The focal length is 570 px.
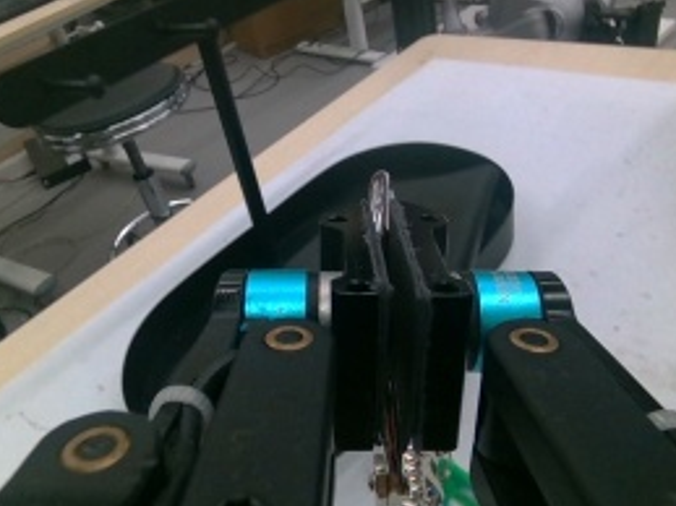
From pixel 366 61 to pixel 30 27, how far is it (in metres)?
1.34

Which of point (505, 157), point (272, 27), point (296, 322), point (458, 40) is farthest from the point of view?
point (272, 27)

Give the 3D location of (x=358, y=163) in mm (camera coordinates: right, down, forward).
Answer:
(16, -72, 450)

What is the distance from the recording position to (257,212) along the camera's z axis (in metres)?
0.38

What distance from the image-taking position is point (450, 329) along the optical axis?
8.3 cm

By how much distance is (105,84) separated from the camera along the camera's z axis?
26.2 centimetres

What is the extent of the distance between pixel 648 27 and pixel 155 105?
147.9 centimetres

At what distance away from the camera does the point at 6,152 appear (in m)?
2.17

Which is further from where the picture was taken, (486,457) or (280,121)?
(280,121)

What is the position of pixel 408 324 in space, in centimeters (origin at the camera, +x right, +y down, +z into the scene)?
(1.1, 1.1, 8.6)

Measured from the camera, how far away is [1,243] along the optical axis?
174.4 centimetres

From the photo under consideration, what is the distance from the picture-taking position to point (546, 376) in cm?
6.7

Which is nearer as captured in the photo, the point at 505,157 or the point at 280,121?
the point at 505,157

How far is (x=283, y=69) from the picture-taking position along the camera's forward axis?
7.849ft

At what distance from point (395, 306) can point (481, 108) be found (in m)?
0.48

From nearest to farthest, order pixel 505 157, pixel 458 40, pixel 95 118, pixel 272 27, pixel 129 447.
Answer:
pixel 129 447 < pixel 505 157 < pixel 458 40 < pixel 95 118 < pixel 272 27

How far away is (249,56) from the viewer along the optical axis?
2608mm

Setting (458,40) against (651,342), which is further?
(458,40)

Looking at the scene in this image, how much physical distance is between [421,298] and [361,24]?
2.32 meters

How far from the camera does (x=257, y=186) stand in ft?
1.21

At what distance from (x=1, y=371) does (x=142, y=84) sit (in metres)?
0.85

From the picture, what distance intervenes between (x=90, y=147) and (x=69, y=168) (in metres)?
1.08

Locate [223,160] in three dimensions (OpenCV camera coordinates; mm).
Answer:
(-380, -307, 1865)
